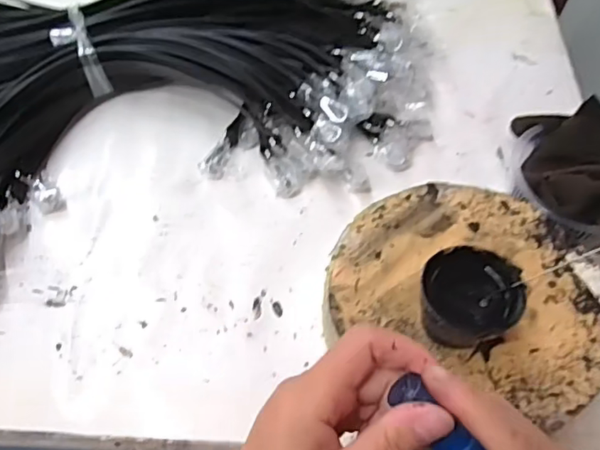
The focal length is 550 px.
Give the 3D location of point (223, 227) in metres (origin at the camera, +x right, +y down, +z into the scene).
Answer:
(-0.069, 0.004, 0.488)

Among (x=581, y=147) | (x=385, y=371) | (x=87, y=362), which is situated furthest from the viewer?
(x=581, y=147)

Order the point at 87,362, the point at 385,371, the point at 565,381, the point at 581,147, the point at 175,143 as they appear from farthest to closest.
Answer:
the point at 175,143 > the point at 581,147 > the point at 87,362 > the point at 565,381 > the point at 385,371

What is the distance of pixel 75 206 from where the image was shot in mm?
495

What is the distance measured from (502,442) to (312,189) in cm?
32.7

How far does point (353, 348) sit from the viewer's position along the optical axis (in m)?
0.23

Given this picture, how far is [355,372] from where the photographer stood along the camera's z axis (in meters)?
0.23

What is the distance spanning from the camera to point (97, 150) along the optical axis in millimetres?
531

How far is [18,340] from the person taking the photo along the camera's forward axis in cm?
42.2

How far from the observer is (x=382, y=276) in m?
0.41

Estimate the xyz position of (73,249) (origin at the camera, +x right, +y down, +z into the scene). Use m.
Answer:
(-0.198, 0.022, 0.468)

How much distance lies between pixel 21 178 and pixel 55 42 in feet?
0.48

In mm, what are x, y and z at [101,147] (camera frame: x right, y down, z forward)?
(-195, -74, 534)

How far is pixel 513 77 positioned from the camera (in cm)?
61.1

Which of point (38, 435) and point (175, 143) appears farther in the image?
point (175, 143)

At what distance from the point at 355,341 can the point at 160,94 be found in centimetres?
42.0

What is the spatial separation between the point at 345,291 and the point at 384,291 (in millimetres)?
28

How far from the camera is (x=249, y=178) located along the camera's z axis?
20.30 inches

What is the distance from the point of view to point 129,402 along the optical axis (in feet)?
1.31

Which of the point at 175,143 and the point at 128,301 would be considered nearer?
the point at 128,301

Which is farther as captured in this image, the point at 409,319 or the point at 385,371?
the point at 409,319

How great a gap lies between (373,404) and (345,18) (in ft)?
1.44

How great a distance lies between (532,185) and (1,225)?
0.44 m
